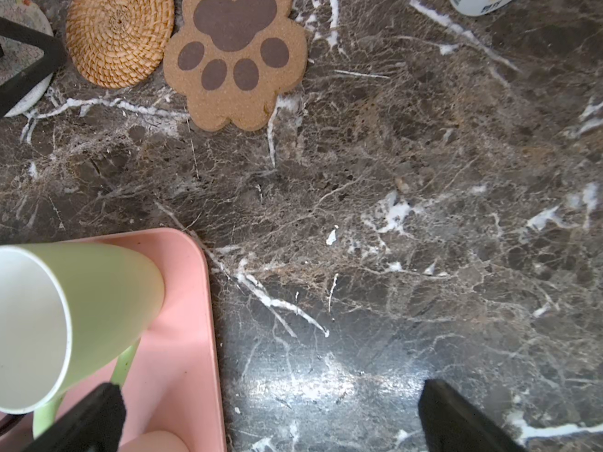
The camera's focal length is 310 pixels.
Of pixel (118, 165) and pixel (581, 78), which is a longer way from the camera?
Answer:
Probably pixel (118, 165).
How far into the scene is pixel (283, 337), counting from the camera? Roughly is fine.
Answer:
Around 24 centimeters.
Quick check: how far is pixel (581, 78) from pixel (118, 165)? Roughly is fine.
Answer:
That's roughly 34 centimeters.
